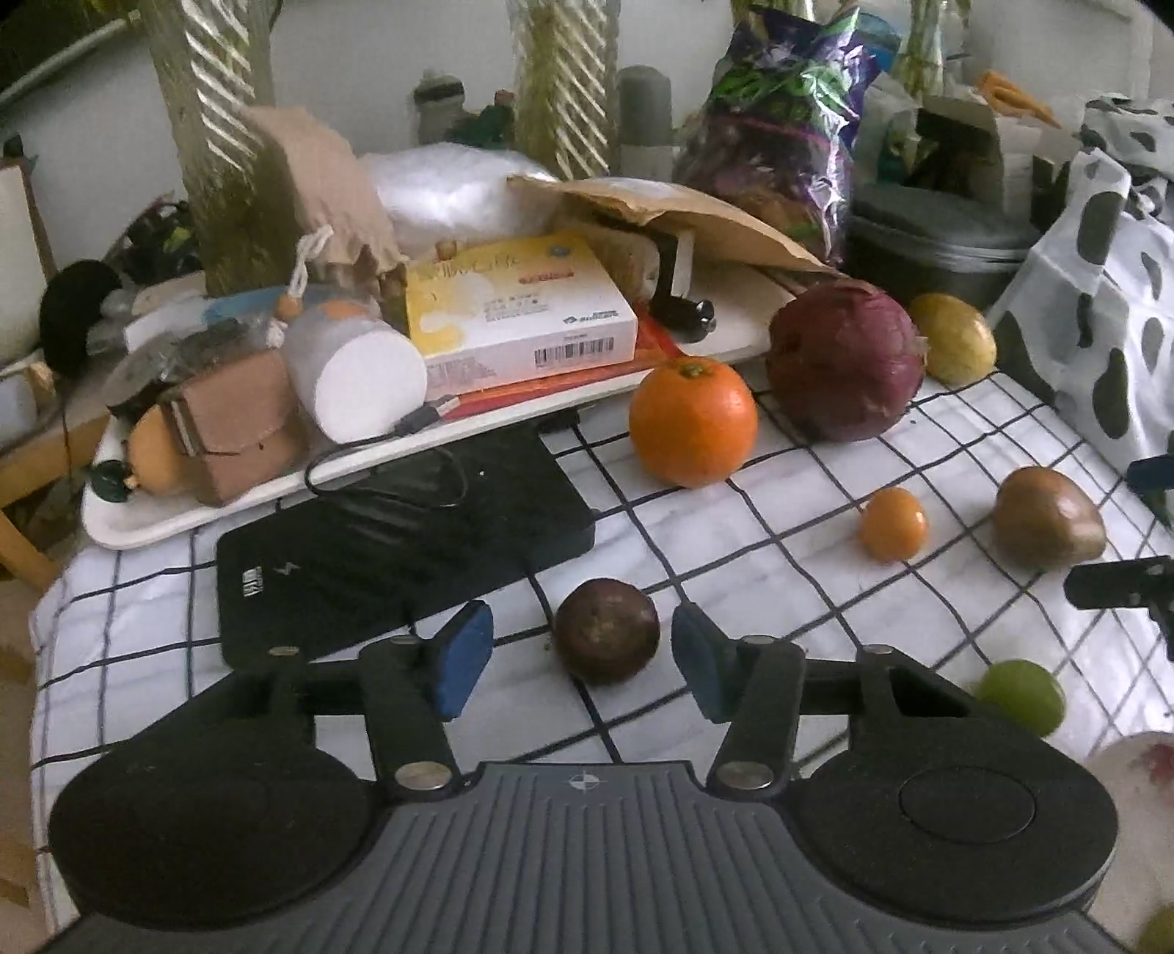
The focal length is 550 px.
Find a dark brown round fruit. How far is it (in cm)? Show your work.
Position in the image: (605, 627)
Edges: (567, 669), (643, 594)
Size in pixels = √((643 − 567)² + (669 − 594)²) = 107 px
Actual size ≈ 3.3 cm
Distance = focal length × actual size ÷ size in pixels = 550 × 3.3 ÷ 107 = 17.0 cm
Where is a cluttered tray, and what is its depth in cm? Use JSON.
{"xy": [743, 296], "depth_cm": 32.4}
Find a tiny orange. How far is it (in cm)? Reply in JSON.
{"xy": [894, 525], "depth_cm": 18.5}
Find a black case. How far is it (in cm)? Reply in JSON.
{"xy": [320, 577], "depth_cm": 17.9}
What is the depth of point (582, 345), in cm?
25.7
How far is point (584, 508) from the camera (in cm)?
20.7
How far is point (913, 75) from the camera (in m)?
0.40
